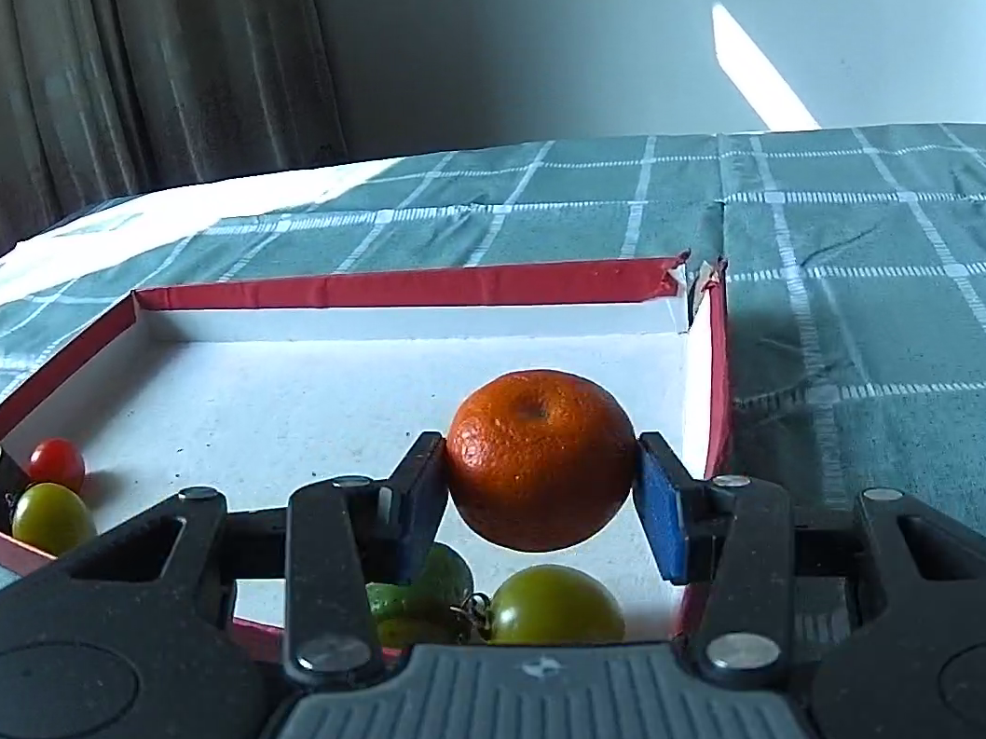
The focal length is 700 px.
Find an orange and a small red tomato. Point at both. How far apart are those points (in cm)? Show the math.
Orange: at (539, 444), depth ≈ 12.3 cm
Small red tomato: at (58, 461), depth ≈ 23.6 cm
Gap in the image plane ≈ 20.8 cm
Depth gap = 23.6 - 12.3 = 11.3 cm
Total distance = √(gap in the image plane² + depth gap²) = √(20.8² + 11.3²) = 23.7 cm
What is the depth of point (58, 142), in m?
0.824
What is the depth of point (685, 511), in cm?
9.6
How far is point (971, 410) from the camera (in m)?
0.219
